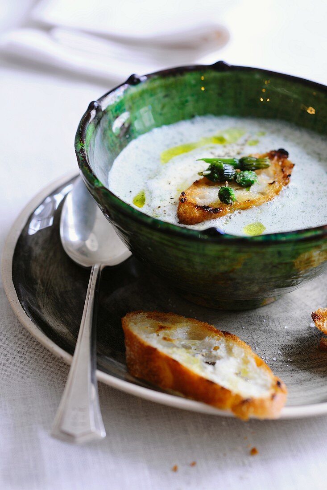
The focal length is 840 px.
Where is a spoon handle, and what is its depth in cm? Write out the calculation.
Location: (82, 380)
Edges: (76, 442), (97, 264)
Size in pixels = sqrt((97 - 76)^2 + (442 - 264)^2) = 179 px
True size: about 8.5 cm
Distance = focal length * true size / size in pixels = 840 * 8.5 / 179 = 39.9 cm
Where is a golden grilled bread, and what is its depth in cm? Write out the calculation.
Location: (201, 364)
Edges: (123, 327), (283, 402)
Size in pixels = sqrt((283 - 123)^2 + (402 - 327)^2) = 177 px
True size: about 8.9 cm
Distance = focal length * true size / size in pixels = 840 * 8.9 / 177 = 42.2 cm
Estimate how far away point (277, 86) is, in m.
0.58
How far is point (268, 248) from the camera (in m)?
0.41
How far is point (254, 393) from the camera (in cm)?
40.8
